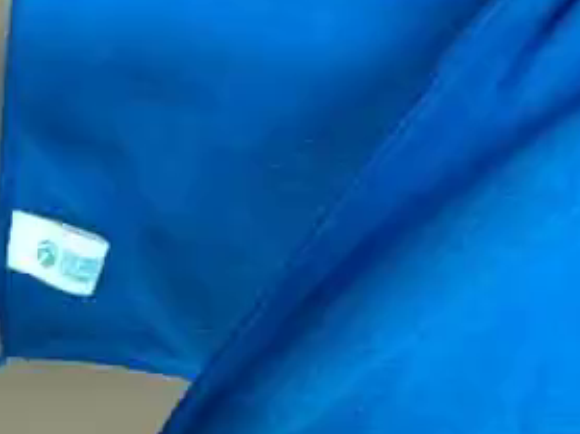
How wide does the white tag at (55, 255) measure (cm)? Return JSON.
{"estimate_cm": 2.2}
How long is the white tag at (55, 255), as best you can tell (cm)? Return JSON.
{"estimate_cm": 3.3}
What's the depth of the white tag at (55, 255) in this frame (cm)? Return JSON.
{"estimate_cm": 28.2}
